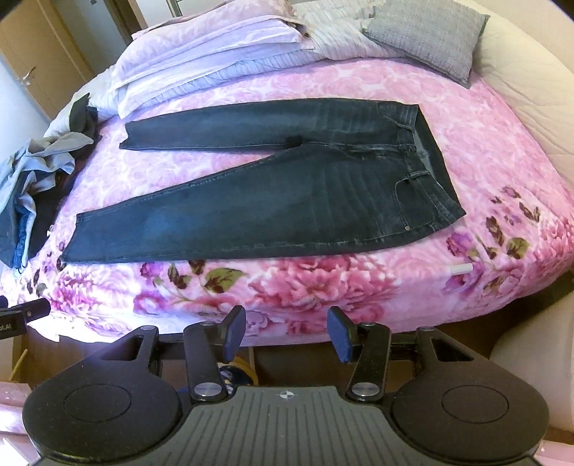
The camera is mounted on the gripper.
Work out how far the floral blanket at (323, 286) is from point (126, 185). 64.2 cm
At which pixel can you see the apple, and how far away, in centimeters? no apple visible
